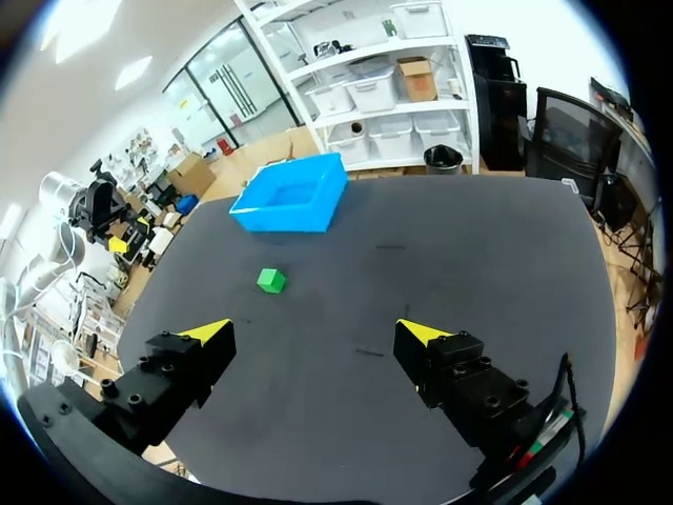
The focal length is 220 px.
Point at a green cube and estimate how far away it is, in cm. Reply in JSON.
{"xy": [271, 281], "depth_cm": 34.2}
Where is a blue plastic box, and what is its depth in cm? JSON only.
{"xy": [292, 195], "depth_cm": 52.8}
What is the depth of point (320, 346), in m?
0.273
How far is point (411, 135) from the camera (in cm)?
133.7
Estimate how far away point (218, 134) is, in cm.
379.0
